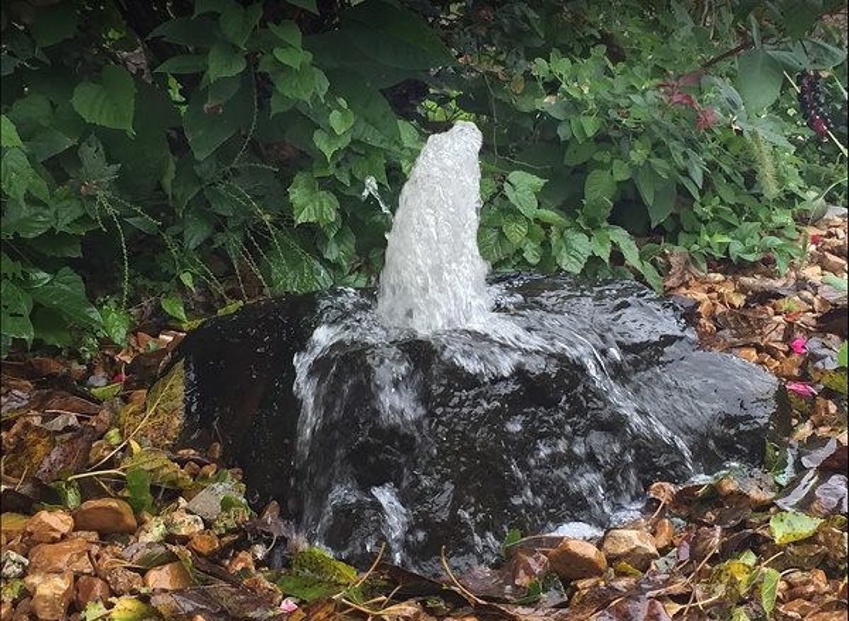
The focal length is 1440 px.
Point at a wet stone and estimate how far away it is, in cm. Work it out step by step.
Position in the image: (469, 415)
Edges: (188, 423), (787, 406)
Apparent size = sqrt((787 - 188)^2 + (423 - 406)^2) = 599 px
Physical size ≈ 70.0 cm
Depth = focal length * physical size / apparent size = 1440 * 70.0 / 599 = 168.3 cm
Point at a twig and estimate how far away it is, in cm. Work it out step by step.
Position in the image: (139, 425)
Edges: (78, 476), (176, 374)
Apparent size = sqrt((176 - 78)^2 + (476 - 374)^2) = 141 px
Physical size ≈ 16.7 cm
Depth = focal length * physical size / apparent size = 1440 * 16.7 / 141 = 170.6 cm
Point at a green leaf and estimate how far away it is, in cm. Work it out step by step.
Position in the image: (214, 122)
Edges: (177, 177), (249, 96)
Apparent size = sqrt((249 - 177)^2 + (177 - 96)^2) = 108 px
Physical size ≈ 14.2 cm
Depth = focal length * physical size / apparent size = 1440 * 14.2 / 108 = 189.3 cm
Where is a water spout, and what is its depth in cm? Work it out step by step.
Position in the image: (437, 239)
Edges: (423, 331), (454, 125)
Apparent size = sqrt((454 - 423)^2 + (331 - 125)^2) = 208 px
Physical size ≈ 27.7 cm
Depth = focal length * physical size / apparent size = 1440 * 27.7 / 208 = 191.8 cm
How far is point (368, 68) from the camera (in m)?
1.92
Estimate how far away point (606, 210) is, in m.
2.19
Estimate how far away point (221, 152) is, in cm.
195.7
